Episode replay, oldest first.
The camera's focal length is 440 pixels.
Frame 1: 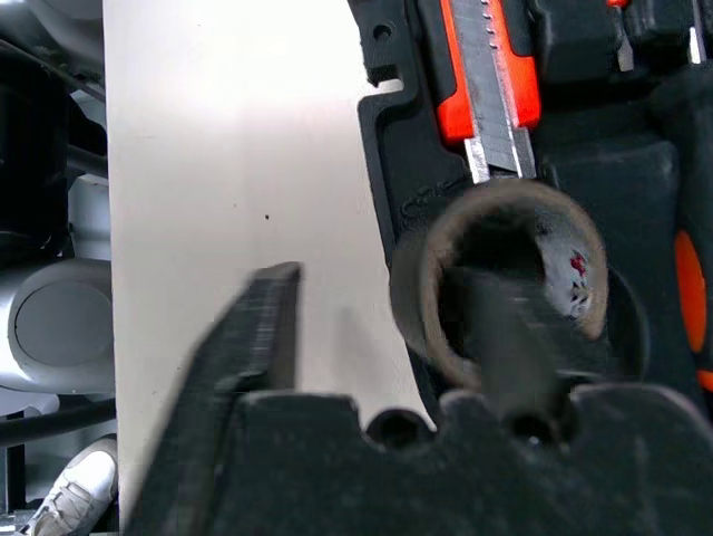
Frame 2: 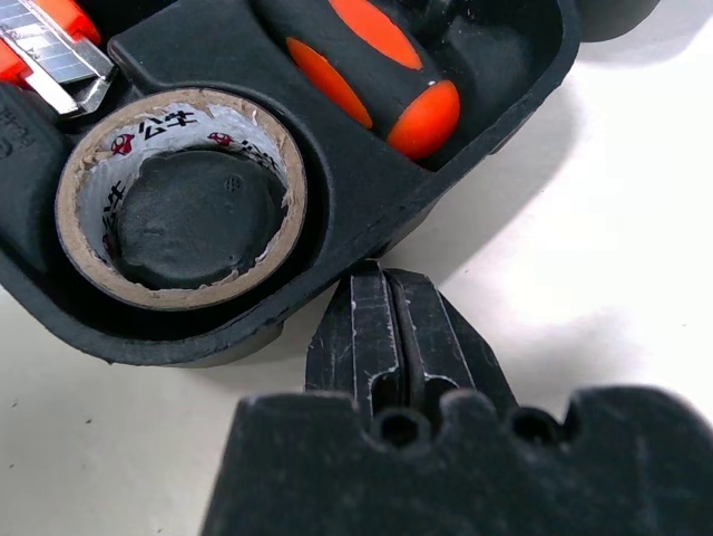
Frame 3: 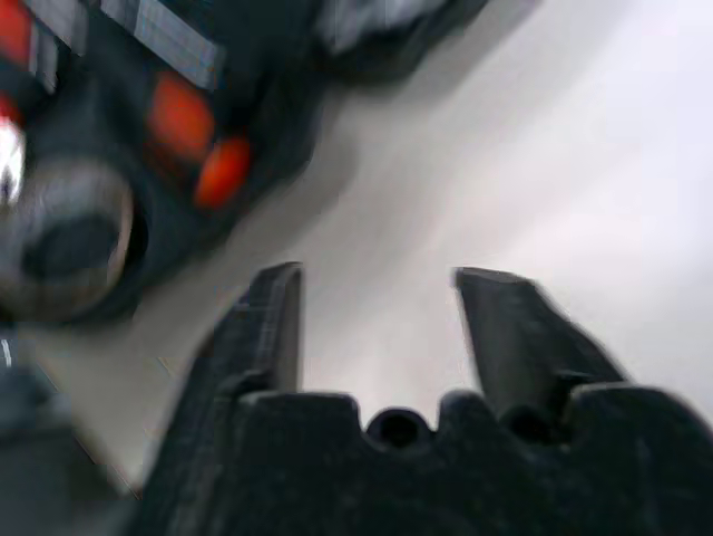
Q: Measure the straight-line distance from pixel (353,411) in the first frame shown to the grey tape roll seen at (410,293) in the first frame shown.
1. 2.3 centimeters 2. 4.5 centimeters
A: 2
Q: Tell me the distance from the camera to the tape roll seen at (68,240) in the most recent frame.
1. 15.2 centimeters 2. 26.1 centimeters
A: 1
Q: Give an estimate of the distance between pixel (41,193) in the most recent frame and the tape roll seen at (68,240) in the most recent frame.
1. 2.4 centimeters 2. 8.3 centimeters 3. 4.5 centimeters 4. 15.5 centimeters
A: 1
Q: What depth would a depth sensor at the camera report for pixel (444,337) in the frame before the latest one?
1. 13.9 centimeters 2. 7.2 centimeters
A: 2
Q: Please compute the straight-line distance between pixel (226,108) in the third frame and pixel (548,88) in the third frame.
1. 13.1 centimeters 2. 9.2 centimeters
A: 1
